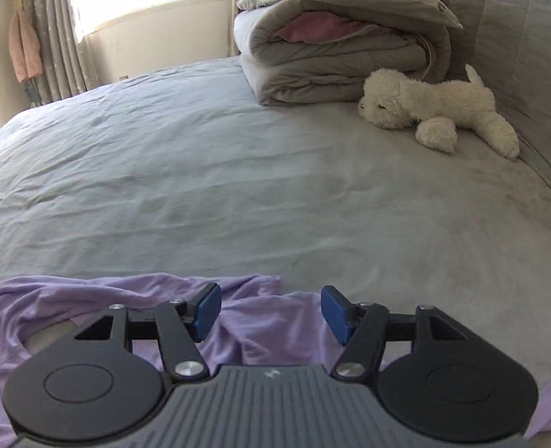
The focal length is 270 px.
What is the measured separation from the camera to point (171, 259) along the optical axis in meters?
0.254

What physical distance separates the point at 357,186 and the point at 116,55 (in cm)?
249.4

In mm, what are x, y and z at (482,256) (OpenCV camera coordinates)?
(219, 34, 228)

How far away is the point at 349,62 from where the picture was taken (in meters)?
0.512

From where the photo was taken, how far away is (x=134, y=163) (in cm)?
39.6

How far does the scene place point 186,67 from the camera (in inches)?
43.33

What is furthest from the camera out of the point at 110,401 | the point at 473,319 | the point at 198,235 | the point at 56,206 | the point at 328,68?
the point at 328,68

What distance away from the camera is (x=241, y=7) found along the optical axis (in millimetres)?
775

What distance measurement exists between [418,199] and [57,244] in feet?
1.496

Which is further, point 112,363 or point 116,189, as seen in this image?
point 116,189

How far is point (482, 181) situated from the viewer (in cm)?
32.0

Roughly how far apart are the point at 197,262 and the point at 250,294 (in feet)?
0.223

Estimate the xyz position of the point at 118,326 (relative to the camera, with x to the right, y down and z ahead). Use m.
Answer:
(-0.048, 0.031, 0.070)

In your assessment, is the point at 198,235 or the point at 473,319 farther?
the point at 198,235

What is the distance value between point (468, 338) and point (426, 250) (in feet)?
0.671

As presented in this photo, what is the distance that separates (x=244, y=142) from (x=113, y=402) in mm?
414

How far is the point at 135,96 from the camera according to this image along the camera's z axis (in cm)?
77.2

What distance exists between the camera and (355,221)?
0.922ft

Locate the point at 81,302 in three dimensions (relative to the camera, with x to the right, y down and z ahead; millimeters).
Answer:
(-176, 72, 197)

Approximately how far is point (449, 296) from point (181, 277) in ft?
0.797

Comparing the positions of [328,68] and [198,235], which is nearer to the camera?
[198,235]

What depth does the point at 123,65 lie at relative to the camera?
1.842 m

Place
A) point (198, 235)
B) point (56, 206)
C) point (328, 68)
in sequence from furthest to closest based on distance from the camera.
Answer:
point (328, 68)
point (56, 206)
point (198, 235)
